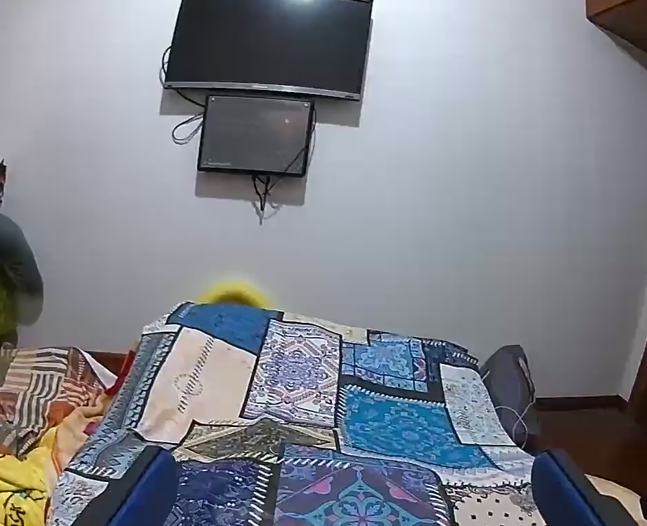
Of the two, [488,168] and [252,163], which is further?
[488,168]

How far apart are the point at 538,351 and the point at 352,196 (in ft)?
3.78

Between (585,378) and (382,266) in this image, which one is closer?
(382,266)

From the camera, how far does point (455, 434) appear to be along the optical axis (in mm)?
717

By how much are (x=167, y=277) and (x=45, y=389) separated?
77.2 centimetres

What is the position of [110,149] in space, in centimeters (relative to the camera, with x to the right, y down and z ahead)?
(-83.9, -47.6, 148.5)

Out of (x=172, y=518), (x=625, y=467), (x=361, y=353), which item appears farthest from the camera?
(x=625, y=467)

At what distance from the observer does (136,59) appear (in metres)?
1.44

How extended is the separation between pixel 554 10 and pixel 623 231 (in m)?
1.16

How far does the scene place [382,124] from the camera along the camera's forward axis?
157.4cm

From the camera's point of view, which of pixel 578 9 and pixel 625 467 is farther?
pixel 578 9

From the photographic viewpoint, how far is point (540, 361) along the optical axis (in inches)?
71.69

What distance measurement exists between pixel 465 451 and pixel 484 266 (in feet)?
3.89

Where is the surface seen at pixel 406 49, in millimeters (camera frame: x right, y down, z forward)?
(312, -872, 1529)

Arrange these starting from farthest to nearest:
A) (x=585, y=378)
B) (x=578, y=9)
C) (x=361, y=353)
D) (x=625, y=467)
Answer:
(x=585, y=378) → (x=578, y=9) → (x=625, y=467) → (x=361, y=353)

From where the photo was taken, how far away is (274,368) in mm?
825

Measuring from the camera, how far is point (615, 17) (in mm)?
1426

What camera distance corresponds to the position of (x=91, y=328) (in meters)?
1.58

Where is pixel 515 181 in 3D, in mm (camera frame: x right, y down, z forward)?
(808, -373, 1657)

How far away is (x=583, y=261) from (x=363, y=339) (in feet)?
4.58

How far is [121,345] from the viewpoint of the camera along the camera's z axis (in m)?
1.61

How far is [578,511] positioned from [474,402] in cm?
83.6

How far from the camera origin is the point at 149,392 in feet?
2.12
